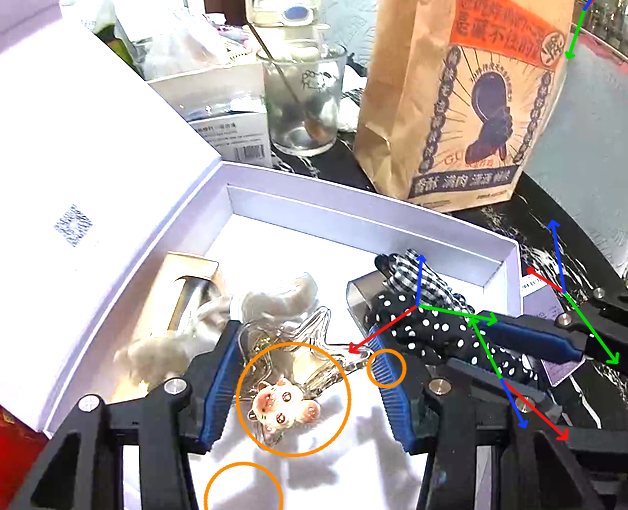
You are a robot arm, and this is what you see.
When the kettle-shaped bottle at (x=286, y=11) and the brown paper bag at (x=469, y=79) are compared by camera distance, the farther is the kettle-shaped bottle.
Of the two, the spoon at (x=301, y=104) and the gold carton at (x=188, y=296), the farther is the spoon.
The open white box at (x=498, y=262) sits 0.187 m from the camera.
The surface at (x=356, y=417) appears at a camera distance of 0.161 m.
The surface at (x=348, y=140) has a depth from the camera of 0.325 m.
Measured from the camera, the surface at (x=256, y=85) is 0.240 m away.
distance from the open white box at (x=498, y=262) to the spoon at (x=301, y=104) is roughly 0.255 m
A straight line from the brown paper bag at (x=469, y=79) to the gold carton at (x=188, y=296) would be 0.223 m long.
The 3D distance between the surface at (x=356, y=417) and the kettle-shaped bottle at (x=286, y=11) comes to 0.385 m.
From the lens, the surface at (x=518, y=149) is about 0.217 m away.
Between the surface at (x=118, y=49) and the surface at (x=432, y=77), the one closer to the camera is the surface at (x=432, y=77).
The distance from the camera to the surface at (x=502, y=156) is 0.220 m.
